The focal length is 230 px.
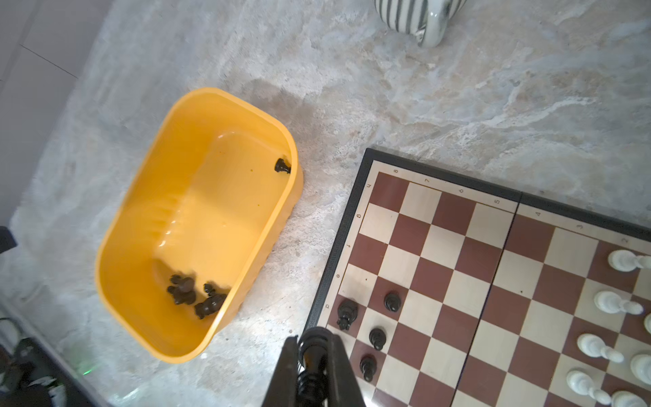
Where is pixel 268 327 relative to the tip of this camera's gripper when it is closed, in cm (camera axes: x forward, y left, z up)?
(17.3, 5.1, -6.7)

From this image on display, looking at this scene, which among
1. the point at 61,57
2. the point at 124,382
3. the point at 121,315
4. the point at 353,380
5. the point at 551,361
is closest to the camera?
the point at 353,380

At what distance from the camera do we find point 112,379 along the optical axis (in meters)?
0.311

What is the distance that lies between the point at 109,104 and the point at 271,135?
30.2cm

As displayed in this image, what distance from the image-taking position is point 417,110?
0.823ft

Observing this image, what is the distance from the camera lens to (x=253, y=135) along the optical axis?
0.946 ft

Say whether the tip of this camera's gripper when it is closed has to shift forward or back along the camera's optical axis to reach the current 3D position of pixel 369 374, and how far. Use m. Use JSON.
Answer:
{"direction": "forward", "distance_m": 0.124}

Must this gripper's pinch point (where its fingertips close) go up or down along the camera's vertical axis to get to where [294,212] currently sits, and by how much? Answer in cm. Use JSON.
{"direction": "up", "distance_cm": 5.8}

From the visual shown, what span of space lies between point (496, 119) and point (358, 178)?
0.488ft

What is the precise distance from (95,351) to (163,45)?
16.85 inches

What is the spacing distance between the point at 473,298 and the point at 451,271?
2.8cm

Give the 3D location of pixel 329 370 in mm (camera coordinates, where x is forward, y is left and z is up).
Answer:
(76, -5, -47)

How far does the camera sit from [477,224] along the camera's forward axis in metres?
0.213

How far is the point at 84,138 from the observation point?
0.365m

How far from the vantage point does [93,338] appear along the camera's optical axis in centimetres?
32.5

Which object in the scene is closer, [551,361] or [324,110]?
[551,361]

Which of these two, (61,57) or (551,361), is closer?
(551,361)

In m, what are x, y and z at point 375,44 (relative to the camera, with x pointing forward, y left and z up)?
(0.269, -0.073, 0.193)

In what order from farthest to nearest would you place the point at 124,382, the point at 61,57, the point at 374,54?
the point at 61,57, the point at 124,382, the point at 374,54

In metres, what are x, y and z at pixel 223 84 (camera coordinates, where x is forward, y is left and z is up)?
(0.314, 0.124, 0.173)

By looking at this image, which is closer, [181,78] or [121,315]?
[121,315]

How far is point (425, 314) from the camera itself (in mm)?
216

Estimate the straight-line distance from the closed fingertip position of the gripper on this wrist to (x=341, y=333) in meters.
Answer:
0.152

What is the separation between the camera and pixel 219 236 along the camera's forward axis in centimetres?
28.9

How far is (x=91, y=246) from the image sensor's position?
0.341m

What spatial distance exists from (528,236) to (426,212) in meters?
0.086

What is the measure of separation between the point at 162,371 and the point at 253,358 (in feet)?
0.427
